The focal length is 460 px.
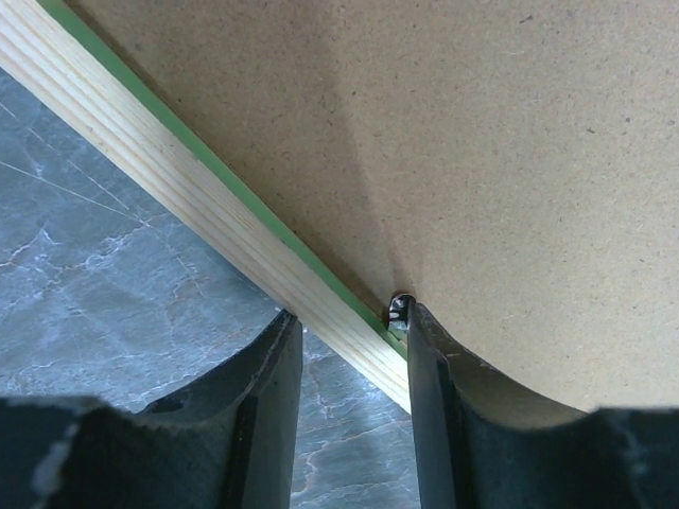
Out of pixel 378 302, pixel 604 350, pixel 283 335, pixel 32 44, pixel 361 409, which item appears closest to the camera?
pixel 32 44

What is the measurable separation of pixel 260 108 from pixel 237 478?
0.253ft

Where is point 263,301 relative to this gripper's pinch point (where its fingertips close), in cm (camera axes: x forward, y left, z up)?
(0.9, 3.1, 0.3)

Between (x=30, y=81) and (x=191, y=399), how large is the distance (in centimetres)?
7.0

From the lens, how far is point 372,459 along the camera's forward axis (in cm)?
23.3

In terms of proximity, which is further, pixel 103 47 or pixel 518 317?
pixel 518 317

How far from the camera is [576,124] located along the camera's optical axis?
0.371 feet

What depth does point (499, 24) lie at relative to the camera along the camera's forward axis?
9.7cm

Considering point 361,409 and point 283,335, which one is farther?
point 361,409

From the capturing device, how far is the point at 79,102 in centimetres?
9.5

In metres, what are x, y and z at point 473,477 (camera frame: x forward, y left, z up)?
(0.060, -0.018, -0.030)

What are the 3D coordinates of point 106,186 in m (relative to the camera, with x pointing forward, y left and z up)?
(0.127, 0.063, 0.019)

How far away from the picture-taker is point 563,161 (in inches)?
4.71

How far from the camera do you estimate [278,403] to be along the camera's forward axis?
0.10 meters

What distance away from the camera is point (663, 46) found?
0.10 meters

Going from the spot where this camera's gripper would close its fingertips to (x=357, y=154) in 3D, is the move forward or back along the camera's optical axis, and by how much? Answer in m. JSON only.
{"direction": "back", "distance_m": 0.035}

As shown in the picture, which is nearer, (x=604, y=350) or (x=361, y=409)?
(x=604, y=350)

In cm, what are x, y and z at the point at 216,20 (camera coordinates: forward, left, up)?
(9.5, 2.5, 4.8)

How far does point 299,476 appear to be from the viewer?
0.24 metres

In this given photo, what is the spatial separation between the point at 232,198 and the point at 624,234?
11.6 cm

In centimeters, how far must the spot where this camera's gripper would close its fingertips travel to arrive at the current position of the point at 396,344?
1.9

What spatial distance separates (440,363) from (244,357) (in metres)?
0.04

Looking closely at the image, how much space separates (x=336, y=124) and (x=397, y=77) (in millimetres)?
17

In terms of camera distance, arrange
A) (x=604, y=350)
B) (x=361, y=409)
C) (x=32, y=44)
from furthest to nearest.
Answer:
(x=361, y=409)
(x=604, y=350)
(x=32, y=44)

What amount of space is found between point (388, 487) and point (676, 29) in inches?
9.59

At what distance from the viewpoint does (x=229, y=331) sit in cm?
16.6

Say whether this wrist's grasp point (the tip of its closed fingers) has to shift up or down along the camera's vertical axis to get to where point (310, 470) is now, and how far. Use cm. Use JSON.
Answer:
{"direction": "down", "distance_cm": 9.1}
